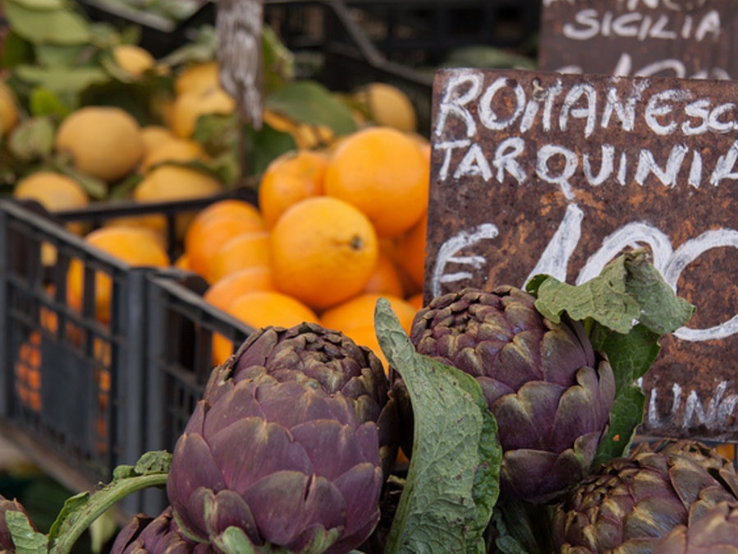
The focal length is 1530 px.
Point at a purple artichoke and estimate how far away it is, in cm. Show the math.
Location: (524, 383)
Endpoints: (460, 291), (585, 474)
Span in pixels = √((585 - 460)² + (474 - 291)²) = 222 px
Physical span ≈ 10.8 cm
Distance = focal length × physical span / span in pixels = 1530 × 10.8 / 222 = 74.4 cm
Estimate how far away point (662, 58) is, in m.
1.263
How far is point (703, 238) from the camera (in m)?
0.888
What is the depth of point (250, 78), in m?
1.305
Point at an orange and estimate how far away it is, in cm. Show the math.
Location: (323, 251)
Endpoints: (291, 296), (354, 206)
Span in pixels = √((354 - 291)² + (296 - 206)²) = 110 px
Physical span ≈ 7.4 cm
Distance = focal length × physical span / span in pixels = 1530 × 7.4 / 110 = 102.9 cm
